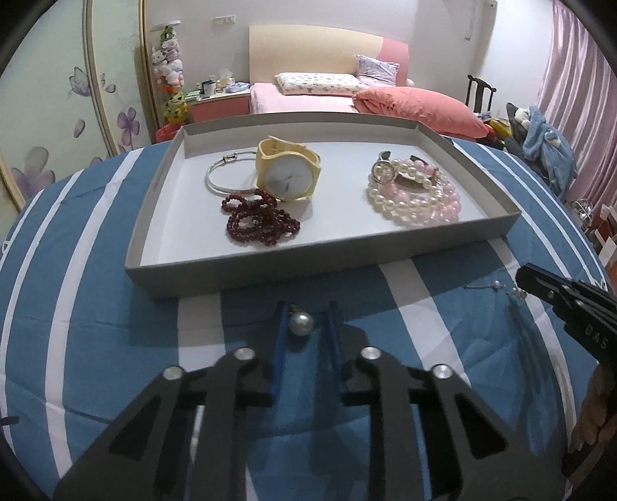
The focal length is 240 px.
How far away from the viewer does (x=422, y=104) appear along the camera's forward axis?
2.922 feet

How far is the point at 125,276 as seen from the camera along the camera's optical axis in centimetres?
13.0

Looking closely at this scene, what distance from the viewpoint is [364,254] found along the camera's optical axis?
135 millimetres

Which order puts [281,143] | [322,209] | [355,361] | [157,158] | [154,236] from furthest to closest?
1. [157,158]
2. [281,143]
3. [322,209]
4. [154,236]
5. [355,361]

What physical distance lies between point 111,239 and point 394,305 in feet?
0.73

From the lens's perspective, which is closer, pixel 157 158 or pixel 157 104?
pixel 157 158

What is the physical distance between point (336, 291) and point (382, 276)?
0.107ft

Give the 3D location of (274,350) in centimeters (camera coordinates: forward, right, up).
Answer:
(8.0, -1.2, -3.6)

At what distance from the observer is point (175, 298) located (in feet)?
0.41

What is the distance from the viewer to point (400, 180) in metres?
0.21

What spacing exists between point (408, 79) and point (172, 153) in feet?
8.11

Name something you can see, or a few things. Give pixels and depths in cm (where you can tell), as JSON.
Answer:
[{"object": "pale yellow wristwatch", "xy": [287, 175], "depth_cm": 16.5}, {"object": "shallow grey cardboard tray", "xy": [328, 266], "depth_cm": 13.5}, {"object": "blue-and-white striped cloth", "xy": [96, 308]}, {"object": "thin silver bangle", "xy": [228, 179]}]

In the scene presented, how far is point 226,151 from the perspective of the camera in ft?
0.77

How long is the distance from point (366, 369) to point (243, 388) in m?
0.04

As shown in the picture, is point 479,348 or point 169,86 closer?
point 479,348

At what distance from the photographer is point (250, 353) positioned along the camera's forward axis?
0.07 meters

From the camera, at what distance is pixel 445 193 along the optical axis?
197 millimetres

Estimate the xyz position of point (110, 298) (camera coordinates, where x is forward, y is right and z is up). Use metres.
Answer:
(0.118, -0.135, -0.033)
